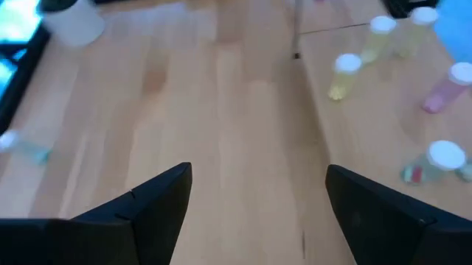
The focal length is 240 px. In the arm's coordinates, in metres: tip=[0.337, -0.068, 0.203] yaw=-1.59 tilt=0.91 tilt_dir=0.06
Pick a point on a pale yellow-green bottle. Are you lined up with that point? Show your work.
Pale yellow-green bottle: pixel (382, 23)
Spot straight below the gripper: (265, 241)
Gap right in the picture ≈ 0.157 m
Gap up in the picture ≈ 0.226 m
Picture right, in the arm's axes = (cos(yaw), sin(yaw)) = (cos(-1.59), sin(-1.59)) = (-0.019, -1.000)
Picture up, in the arm's axes = (-sin(yaw), cos(yaw)) = (1.000, -0.019)
Move = gap right * picture right + gap up * picture up = 0.157 * (-0.019, -1.000) + 0.226 * (1.000, -0.019) = (0.223, -0.161) m
New position = tip + move = (0.337, -0.068) + (0.223, -0.161) = (0.560, -0.229) m
Length of the move = sqrt(0.223^2 + (-0.161)^2) = 0.275 m
Lined up (within 0.02 m)? 0.275 >= 0.02, so no
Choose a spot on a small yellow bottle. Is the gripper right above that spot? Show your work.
Small yellow bottle: pixel (348, 63)
Spot straight below the gripper: (265, 241)
Gap right in the picture ≈ 0.104 m
Gap up in the picture ≈ 0.167 m
Picture right, in the arm's axes = (cos(yaw), sin(yaw)) = (cos(-1.59), sin(-1.59)) = (-0.019, -1.000)
Picture up, in the arm's axes = (-sin(yaw), cos(yaw)) = (1.000, -0.019)
Move = gap right * picture right + gap up * picture up = 0.104 * (-0.019, -1.000) + 0.167 * (1.000, -0.019) = (0.165, -0.107) m
New position = tip + move = (0.337, -0.068) + (0.165, -0.107) = (0.502, -0.175) m
Length of the move = sqrt(0.165^2 + (-0.107)^2) = 0.197 m
Lined up (within 0.02 m)? 0.197 >= 0.02, so no
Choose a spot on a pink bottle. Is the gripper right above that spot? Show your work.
Pink bottle: pixel (454, 84)
Spot straight below the gripper: (265, 241)
Gap right in the picture ≈ 0.204 m
Gap up in the picture ≈ 0.133 m
Picture right, in the arm's axes = (cos(yaw), sin(yaw)) = (cos(-1.59), sin(-1.59)) = (-0.019, -1.000)
Picture up, in the arm's axes = (-sin(yaw), cos(yaw)) = (1.000, -0.019)
Move = gap right * picture right + gap up * picture up = 0.204 * (-0.019, -1.000) + 0.133 * (1.000, -0.019) = (0.129, -0.207) m
New position = tip + move = (0.337, -0.068) + (0.129, -0.207) = (0.466, -0.275) m
Length of the move = sqrt(0.129^2 + (-0.207)^2) = 0.244 m
Lined up (within 0.02 m)? 0.244 >= 0.02, so no
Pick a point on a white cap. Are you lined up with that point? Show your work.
White cap: pixel (446, 154)
Spot straight below the gripper: (265, 241)
Gap right in the picture ≈ 0.161 m
Gap up in the picture ≈ 0.052 m
Picture right, in the arm's axes = (cos(yaw), sin(yaw)) = (cos(-1.59), sin(-1.59)) = (-0.019, -1.000)
Picture up, in the arm's axes = (-sin(yaw), cos(yaw)) = (1.000, -0.019)
Move = gap right * picture right + gap up * picture up = 0.161 * (-0.019, -1.000) + 0.052 * (1.000, -0.019) = (0.049, -0.162) m
New position = tip + move = (0.337, -0.068) + (0.049, -0.162) = (0.386, -0.230) m
Length of the move = sqrt(0.049^2 + (-0.162)^2) = 0.169 m
Lined up (within 0.02 m)? 0.169 >= 0.02, so no
